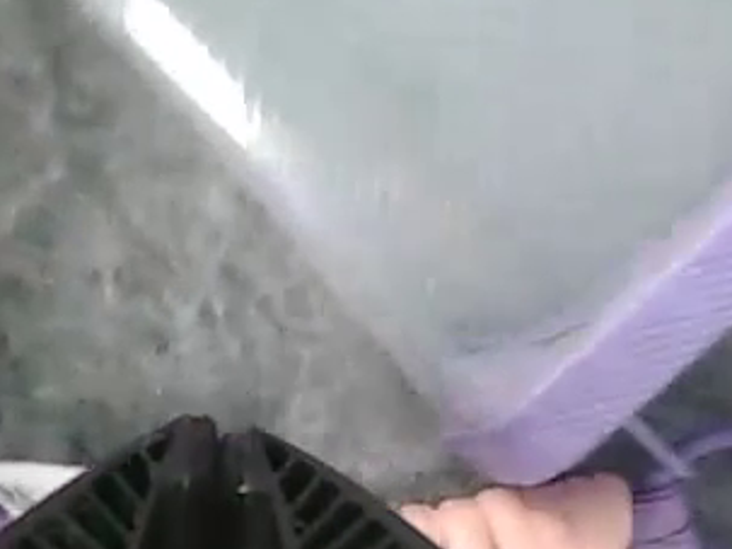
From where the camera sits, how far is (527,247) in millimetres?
150

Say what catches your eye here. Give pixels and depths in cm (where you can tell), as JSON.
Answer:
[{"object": "white tag", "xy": [18, 484], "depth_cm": 15.9}, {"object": "small purple ring", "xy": [730, 509]}]

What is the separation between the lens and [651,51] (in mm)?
146

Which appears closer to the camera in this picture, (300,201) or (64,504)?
(64,504)

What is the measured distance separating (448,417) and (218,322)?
3.5 centimetres

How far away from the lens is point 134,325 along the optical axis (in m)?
0.156

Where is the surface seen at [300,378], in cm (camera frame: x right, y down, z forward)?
(-0.9, 1.5, 15.4)

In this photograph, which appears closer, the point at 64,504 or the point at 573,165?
the point at 64,504

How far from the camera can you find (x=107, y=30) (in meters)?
0.152

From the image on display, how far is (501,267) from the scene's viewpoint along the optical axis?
150 millimetres

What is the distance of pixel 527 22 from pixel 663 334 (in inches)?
1.76

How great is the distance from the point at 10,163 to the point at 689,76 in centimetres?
9.5

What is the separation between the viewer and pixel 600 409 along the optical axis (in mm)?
141

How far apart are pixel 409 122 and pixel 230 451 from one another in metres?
0.052

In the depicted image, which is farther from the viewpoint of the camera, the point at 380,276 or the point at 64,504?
the point at 380,276

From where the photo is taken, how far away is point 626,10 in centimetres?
14.6

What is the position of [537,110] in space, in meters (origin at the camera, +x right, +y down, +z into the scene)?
(0.023, -0.022, 0.148)

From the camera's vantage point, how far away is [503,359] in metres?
0.151
